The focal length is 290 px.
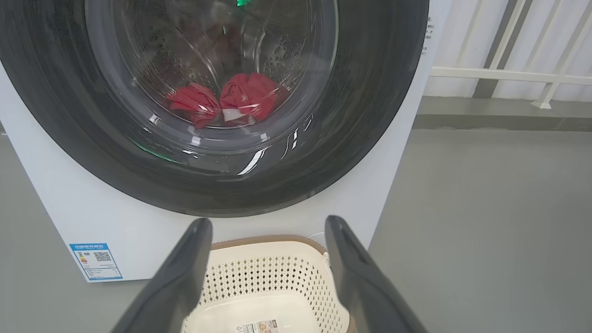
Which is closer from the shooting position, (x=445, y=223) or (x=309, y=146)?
(x=309, y=146)

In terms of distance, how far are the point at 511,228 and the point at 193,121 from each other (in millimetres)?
940

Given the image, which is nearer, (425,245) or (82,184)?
(82,184)

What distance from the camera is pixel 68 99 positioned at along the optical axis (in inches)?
13.57

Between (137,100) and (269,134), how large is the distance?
20.1 centimetres

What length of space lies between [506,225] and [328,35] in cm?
83.2

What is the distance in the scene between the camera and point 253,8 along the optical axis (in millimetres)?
439

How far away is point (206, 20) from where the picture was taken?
1.448ft

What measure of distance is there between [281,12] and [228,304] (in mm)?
537

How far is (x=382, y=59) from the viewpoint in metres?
0.386

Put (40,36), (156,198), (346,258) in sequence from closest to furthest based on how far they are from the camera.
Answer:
1. (346,258)
2. (40,36)
3. (156,198)

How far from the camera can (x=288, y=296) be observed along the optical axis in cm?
59.8

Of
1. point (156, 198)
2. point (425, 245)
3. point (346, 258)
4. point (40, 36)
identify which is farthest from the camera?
point (425, 245)

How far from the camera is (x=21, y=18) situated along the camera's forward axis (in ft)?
0.958

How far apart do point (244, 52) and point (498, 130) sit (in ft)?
5.018

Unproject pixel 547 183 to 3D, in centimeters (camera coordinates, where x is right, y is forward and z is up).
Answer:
(92.4, 113.2, -6.4)

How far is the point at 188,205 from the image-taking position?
440mm

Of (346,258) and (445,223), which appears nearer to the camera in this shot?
(346,258)

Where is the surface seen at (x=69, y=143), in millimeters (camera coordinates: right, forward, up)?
(-303, 362, 32)

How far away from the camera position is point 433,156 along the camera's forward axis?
4.105ft

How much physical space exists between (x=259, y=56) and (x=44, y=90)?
0.302m

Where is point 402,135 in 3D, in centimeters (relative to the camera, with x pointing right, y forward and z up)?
(17.1, 49.9, 4.8)

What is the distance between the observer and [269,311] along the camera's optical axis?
56.4 centimetres
